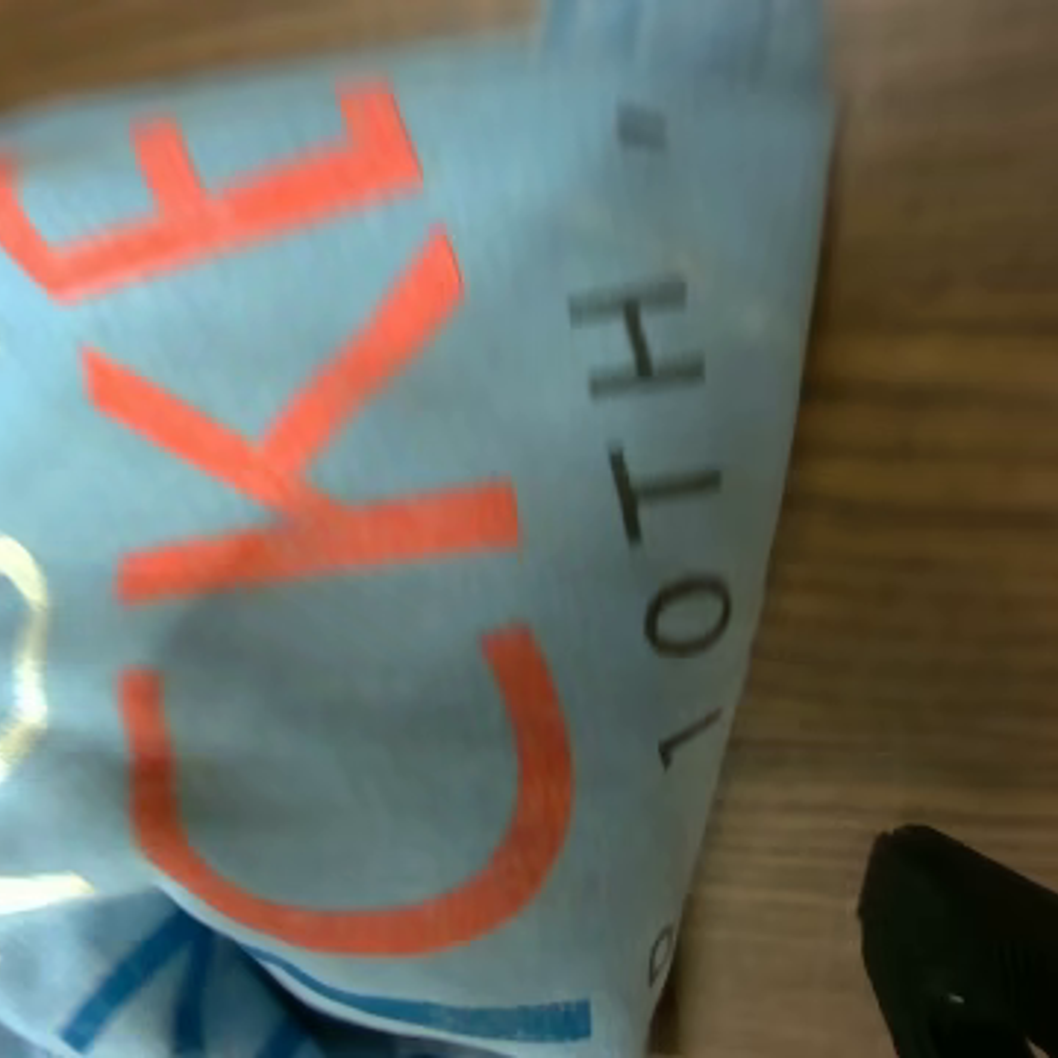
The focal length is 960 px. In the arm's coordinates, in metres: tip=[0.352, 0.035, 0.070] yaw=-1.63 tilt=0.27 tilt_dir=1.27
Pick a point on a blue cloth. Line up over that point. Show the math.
Blue cloth: pixel (160, 456)
Spot straight below the gripper: (480, 703)
Offset right in the picture ≈ -0.046 m
Offset up in the picture ≈ 0.028 m
Picture right, in the arm's axes = (cos(yaw), sin(yaw)) = (cos(-1.63), sin(-1.63)) = (-0.059, -0.998)
Picture up, in the arm's axes = (-sin(yaw), cos(yaw)) = (0.998, -0.059)
Move = offset right * picture right + offset up * picture up = -0.046 * (-0.059, -0.998) + 0.028 * (0.998, -0.059) = (0.031, 0.044) m
Goal = tip + move = (0.352, 0.035) + (0.031, 0.044) = (0.383, 0.079) m
Length of the move = sqrt(0.031^2 + 0.044^2) = 0.054 m
Lined up before the move (within 0.02 m)? 0.054 >= 0.02, so no
